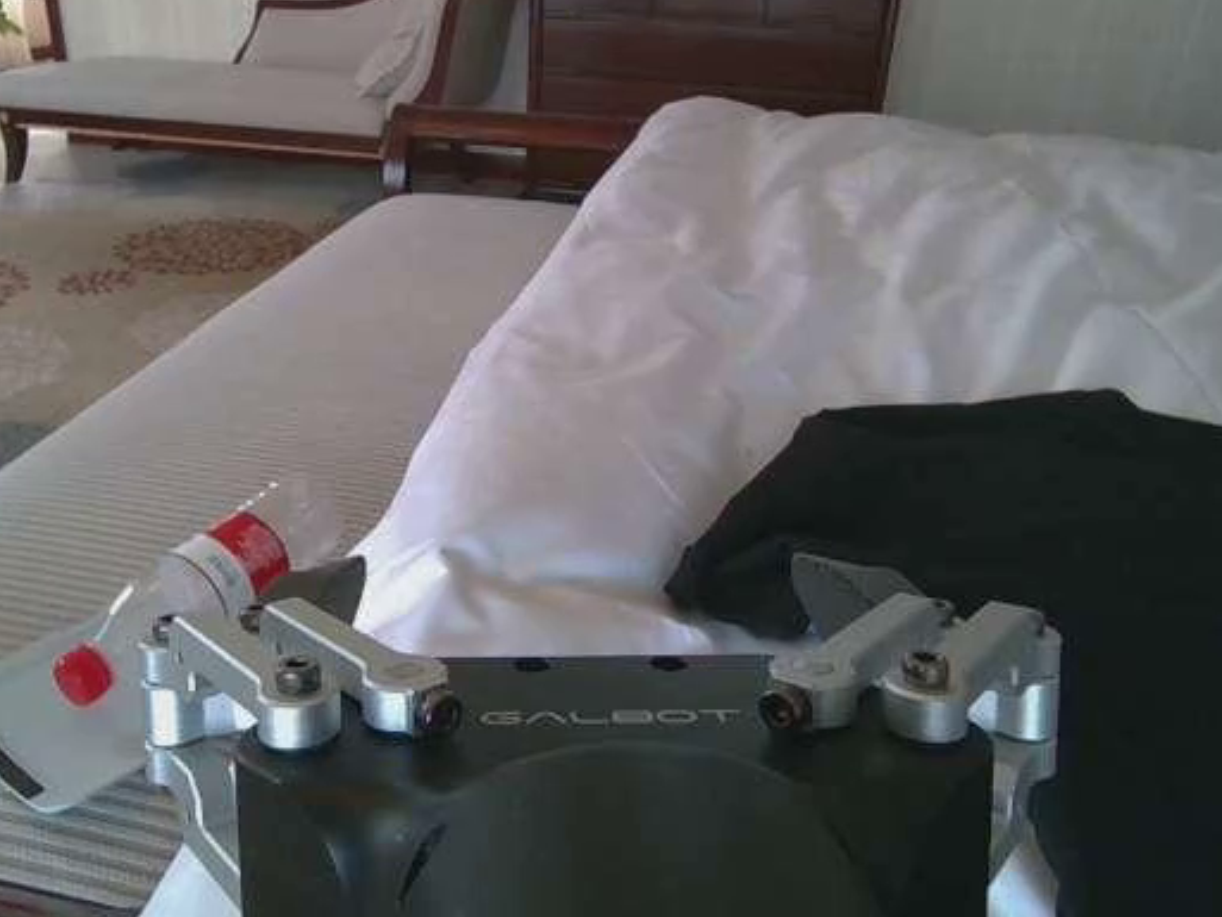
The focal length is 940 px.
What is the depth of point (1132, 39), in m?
3.164
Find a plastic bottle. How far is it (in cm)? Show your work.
Pixel: (227, 568)
Edge pixels: (52, 676), (327, 504)
Span in pixels = sqrt((327 - 52)^2 + (676 - 504)^2) = 324 px
Actual span ≈ 20.8 cm
Distance = focal length * actual span / span in pixels = 940 * 20.8 / 324 = 60.3 cm
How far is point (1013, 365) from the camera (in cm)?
65.1
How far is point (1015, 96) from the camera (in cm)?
330.8
